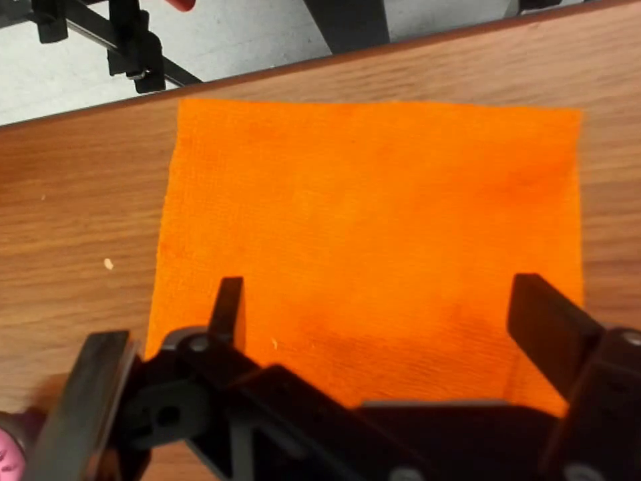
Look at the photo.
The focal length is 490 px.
- quick check: the surface at 97,312 or the surface at 621,400 closer to cam?
- the surface at 621,400
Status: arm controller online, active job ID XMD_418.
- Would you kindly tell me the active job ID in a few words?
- The job ID is XMD_418.
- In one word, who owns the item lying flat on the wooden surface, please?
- Unknown
- Let me know the depth of the surface at 404,429. Answer in meters.
- 0.091 meters
- what is distance of the orange towel at 372,228 to the camera
Answer in meters.
- 0.207 meters
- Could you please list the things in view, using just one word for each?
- Cloth, table, gripper, floor
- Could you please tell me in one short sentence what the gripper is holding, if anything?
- The gripper does not appear to be holding anything.
- quick check: the surface at 591,325 or the surface at 197,272 closer to cam?
- the surface at 591,325
